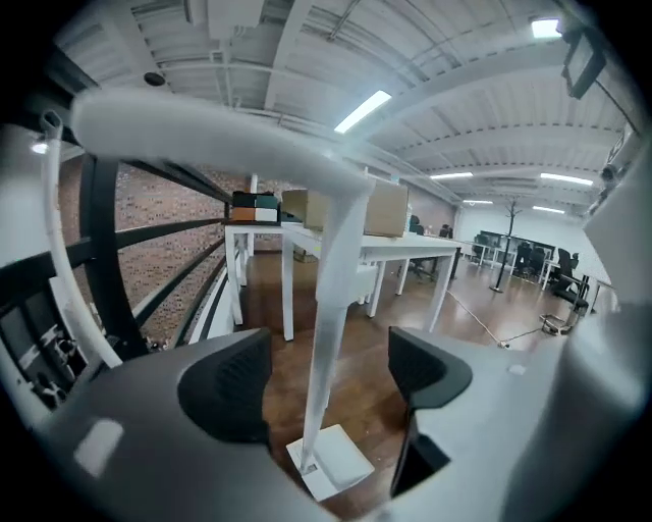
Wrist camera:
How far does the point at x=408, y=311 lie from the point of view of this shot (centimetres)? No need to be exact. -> 140 cm.
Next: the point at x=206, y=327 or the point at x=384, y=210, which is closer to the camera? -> The nearer one is the point at x=384, y=210.
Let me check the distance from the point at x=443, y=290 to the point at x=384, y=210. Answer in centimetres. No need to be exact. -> Estimated: 71 cm.
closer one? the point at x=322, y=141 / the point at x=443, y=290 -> That would be the point at x=443, y=290.
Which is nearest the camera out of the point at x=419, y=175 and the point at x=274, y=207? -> The point at x=274, y=207 is closest.
